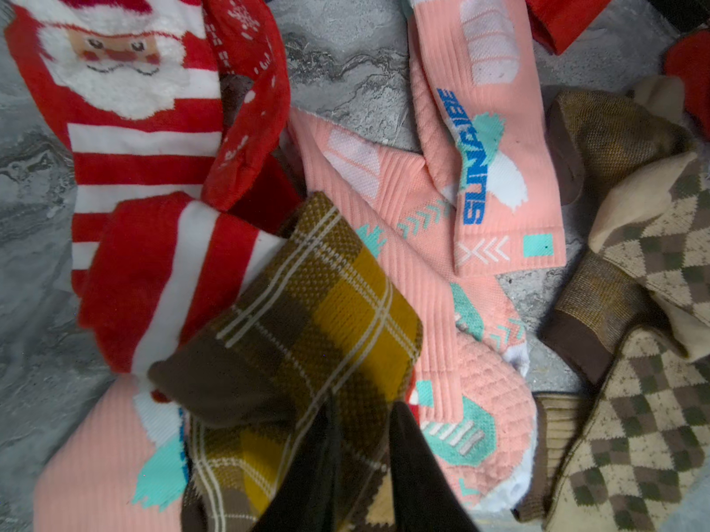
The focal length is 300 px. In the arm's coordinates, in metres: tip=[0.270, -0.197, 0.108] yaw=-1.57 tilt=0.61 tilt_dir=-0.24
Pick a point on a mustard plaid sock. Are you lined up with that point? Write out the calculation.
Mustard plaid sock: at (316, 295)
Going straight down, the gripper lands at: (367, 420)
Gap right in the image ~ -0.016 m
Gap up in the image ~ 0.037 m
Image right, in the arm's axes = (cos(yaw), sin(yaw)) = (cos(-1.57), sin(-1.57)) = (0.001, -1.000)
Image up, in the arm's axes = (-sin(yaw), cos(yaw)) = (1.000, 0.001)
Move = gap right * image right + gap up * image up = -0.016 * (0.001, -1.000) + 0.037 * (1.000, 0.001) = (0.037, 0.016) m
Target = tip + move = (0.270, -0.197) + (0.037, 0.016) = (0.307, -0.181) m
Distance to move = sqrt(0.037**2 + 0.016**2) = 0.040 m
Lined up (within 0.02 m)? 0.040 >= 0.02, so no
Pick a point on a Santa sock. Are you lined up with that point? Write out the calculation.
Santa sock: at (122, 91)
Going straight down, the gripper lands at: (367, 420)
Gap right in the image ~ -0.116 m
Gap up in the image ~ 0.134 m
Image right, in the arm's axes = (cos(yaw), sin(yaw)) = (cos(-1.57), sin(-1.57)) = (0.001, -1.000)
Image up, in the arm's axes = (-sin(yaw), cos(yaw)) = (1.000, 0.001)
Move = gap right * image right + gap up * image up = -0.116 * (0.001, -1.000) + 0.134 * (1.000, 0.001) = (0.134, 0.116) m
Target = tip + move = (0.270, -0.197) + (0.134, 0.116) = (0.404, -0.081) m
Distance to move = sqrt(0.134**2 + 0.116**2) = 0.177 m
Lined up (within 0.02 m)? 0.177 >= 0.02, so no
